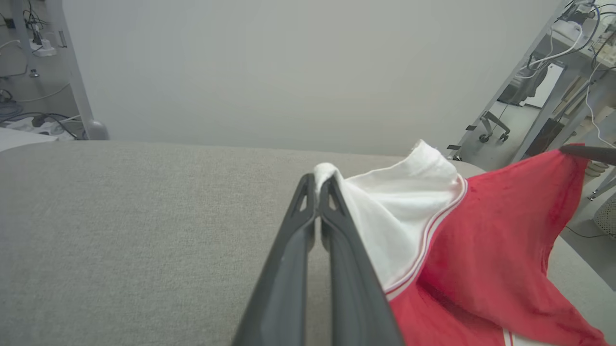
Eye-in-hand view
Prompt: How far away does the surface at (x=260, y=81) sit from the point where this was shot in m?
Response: 0.597 metres

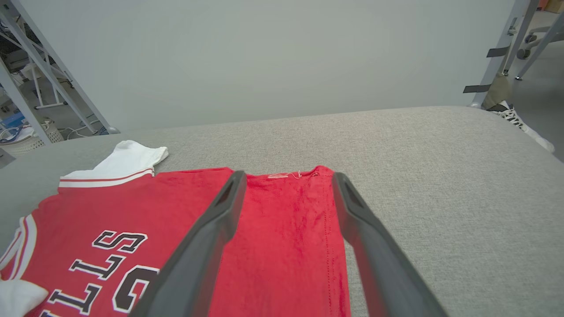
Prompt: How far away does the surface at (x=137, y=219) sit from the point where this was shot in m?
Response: 0.265 metres

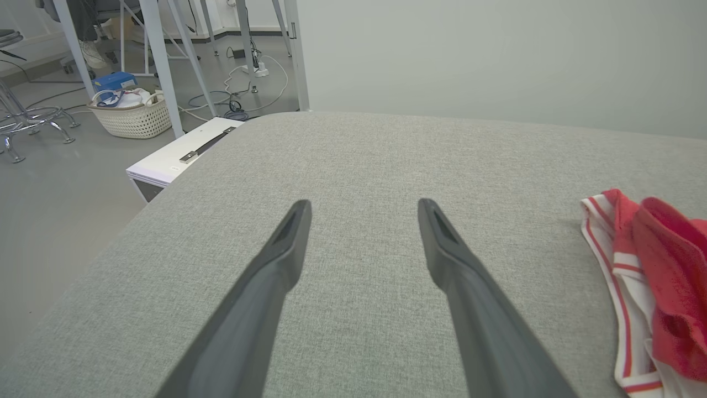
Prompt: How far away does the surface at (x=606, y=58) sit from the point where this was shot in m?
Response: 0.525 metres

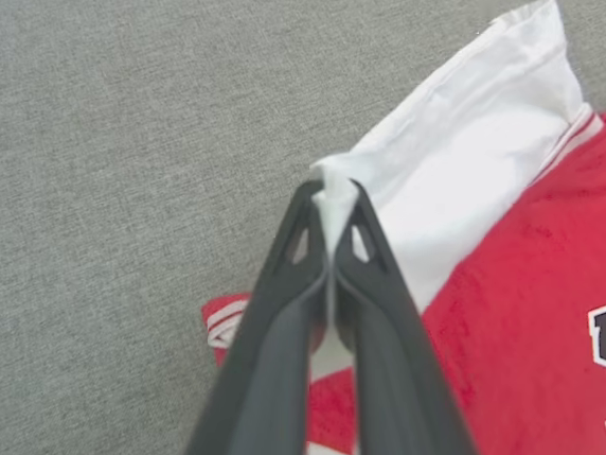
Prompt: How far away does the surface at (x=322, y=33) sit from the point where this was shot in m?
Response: 0.253 metres

